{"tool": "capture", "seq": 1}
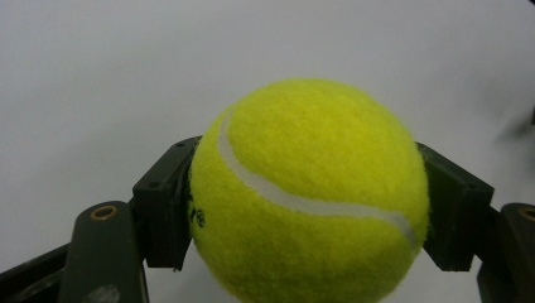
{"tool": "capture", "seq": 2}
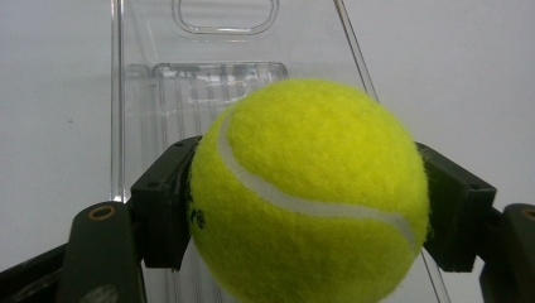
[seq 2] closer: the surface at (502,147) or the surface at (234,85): the surface at (234,85)
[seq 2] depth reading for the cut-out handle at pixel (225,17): 21 centimeters
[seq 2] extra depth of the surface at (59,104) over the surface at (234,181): 10 centimeters
